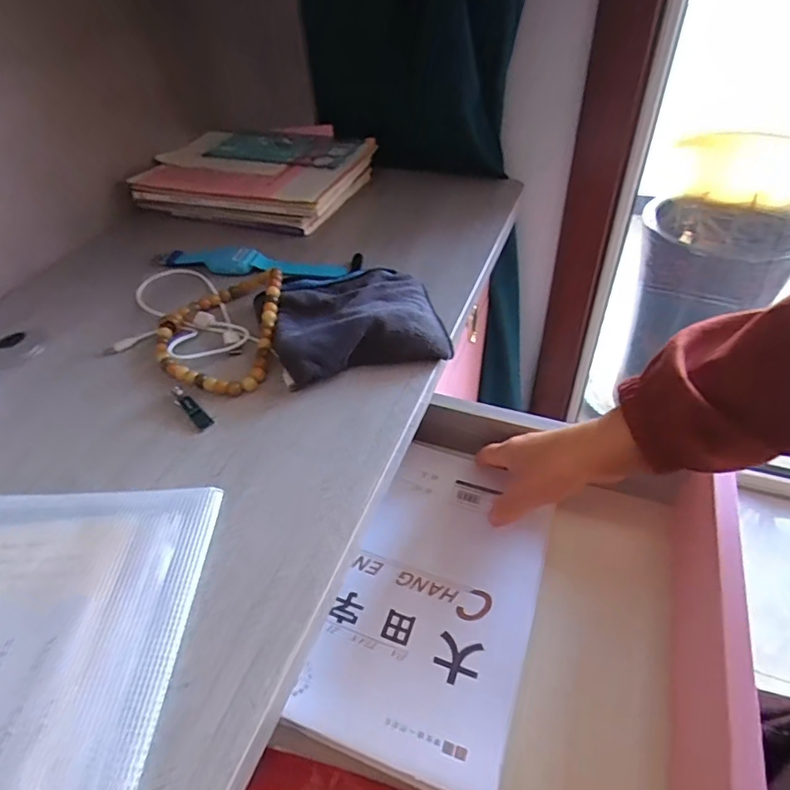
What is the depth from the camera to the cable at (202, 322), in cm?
50.5
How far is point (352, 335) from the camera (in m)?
0.45
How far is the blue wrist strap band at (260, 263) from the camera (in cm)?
57.2
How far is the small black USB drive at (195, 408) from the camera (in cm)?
40.9
